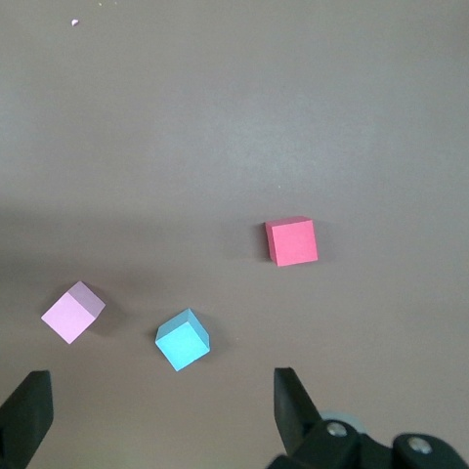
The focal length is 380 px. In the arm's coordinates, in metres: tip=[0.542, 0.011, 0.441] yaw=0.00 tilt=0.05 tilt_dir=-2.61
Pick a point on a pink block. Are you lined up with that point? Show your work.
Pink block: pixel (79, 307)
Going straight down, the gripper lands at: (191, 234)
Error right in the picture ≈ -0.165 m
Error up in the picture ≈ -0.100 m
Picture right, in the arm's axes = (cos(yaw), sin(yaw)) = (cos(0.00), sin(0.00)) = (1.000, 0.000)
Picture up, in the arm's axes = (-sin(yaw), cos(yaw)) = (0.000, 1.000)
Move = error right × picture right + error up × picture up = -0.165 × (1.000, 0.000) + (-0.100) × (0.000, 1.000) = (-0.165, -0.100) m
Target = tip + move = (0.542, 0.011) + (-0.165, -0.100) = (0.377, -0.089) m
Length of the move = √((-0.165)² + (-0.100)²) = 0.193 m
Lined up (within 0.02 m)? 0.193 ≥ 0.02, so no
